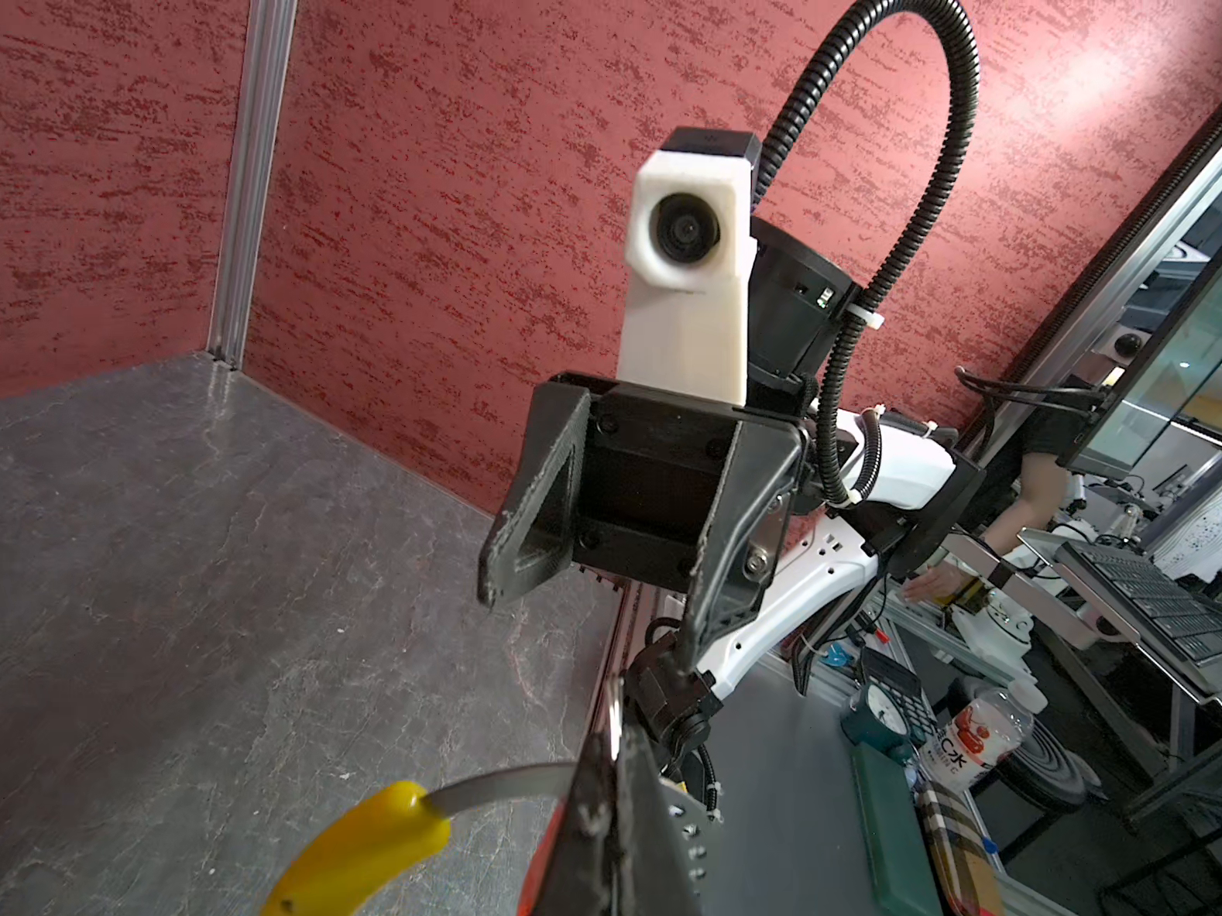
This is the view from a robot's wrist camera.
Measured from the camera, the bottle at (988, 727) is 27.2 inches away.
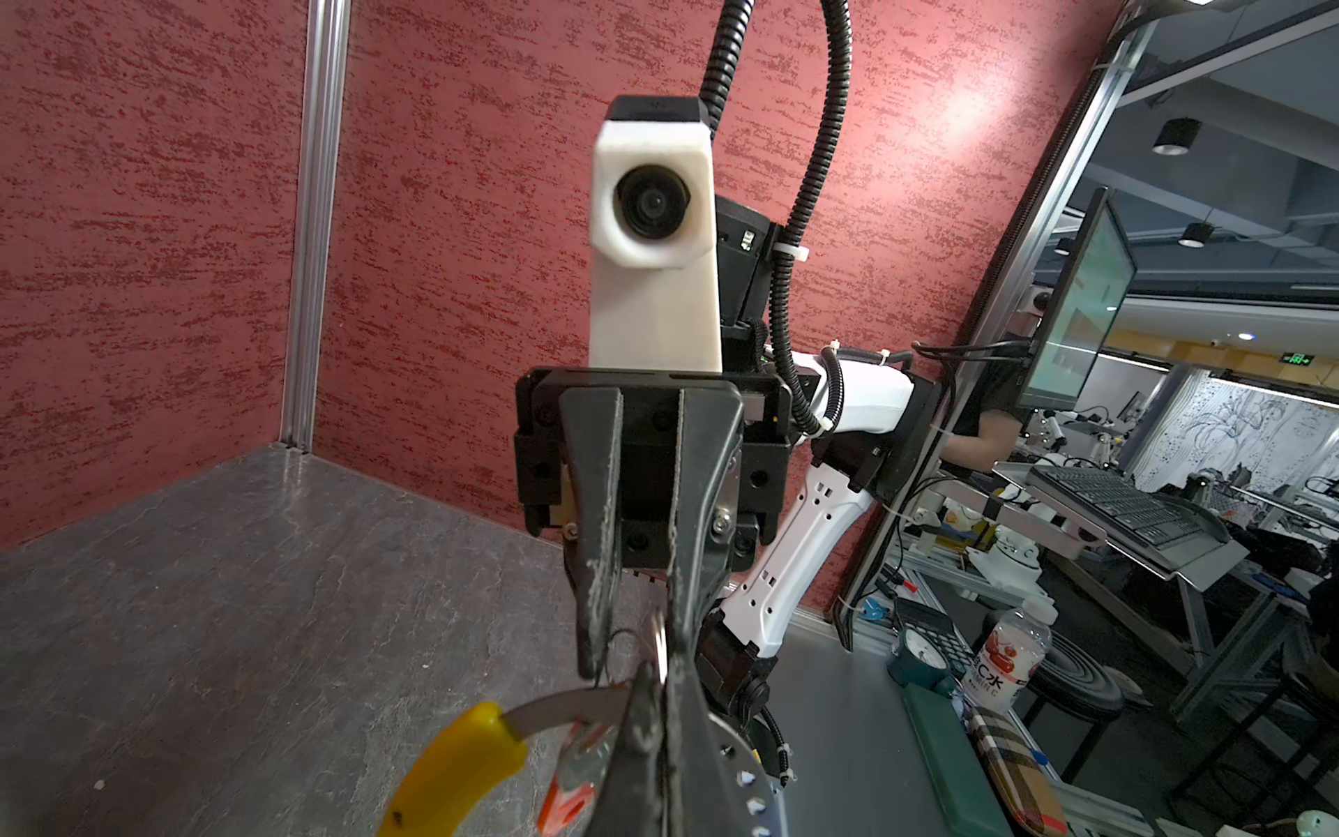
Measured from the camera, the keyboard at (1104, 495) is 21.9 inches away.
